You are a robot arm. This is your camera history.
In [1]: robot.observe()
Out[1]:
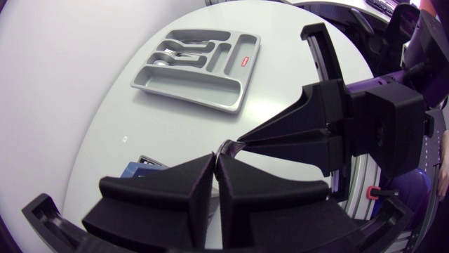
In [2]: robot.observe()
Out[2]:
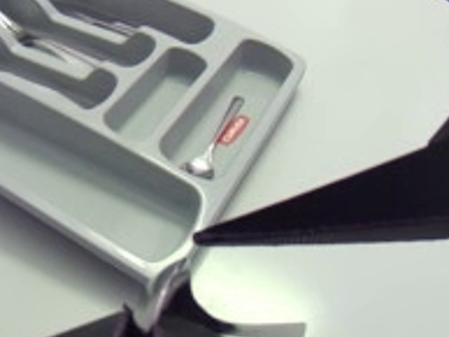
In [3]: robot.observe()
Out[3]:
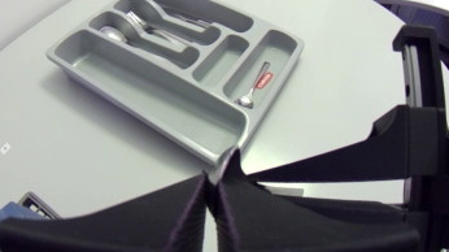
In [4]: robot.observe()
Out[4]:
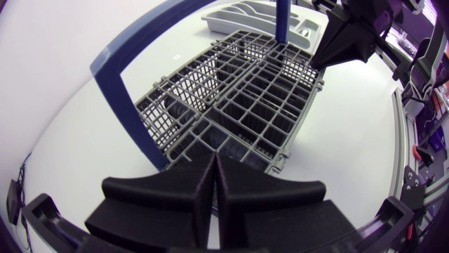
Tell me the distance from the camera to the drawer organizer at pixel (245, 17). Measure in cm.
44.5 cm
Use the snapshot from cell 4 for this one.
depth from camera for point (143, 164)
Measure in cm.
24.0 cm
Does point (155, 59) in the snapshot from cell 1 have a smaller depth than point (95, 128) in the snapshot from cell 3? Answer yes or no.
no
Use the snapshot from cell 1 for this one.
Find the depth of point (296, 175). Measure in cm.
28.9 cm
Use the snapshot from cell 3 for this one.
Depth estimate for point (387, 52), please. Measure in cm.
54.2 cm
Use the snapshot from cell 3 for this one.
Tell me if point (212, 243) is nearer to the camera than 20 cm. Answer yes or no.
no
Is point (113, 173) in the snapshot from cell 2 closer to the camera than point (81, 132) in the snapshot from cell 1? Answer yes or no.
yes
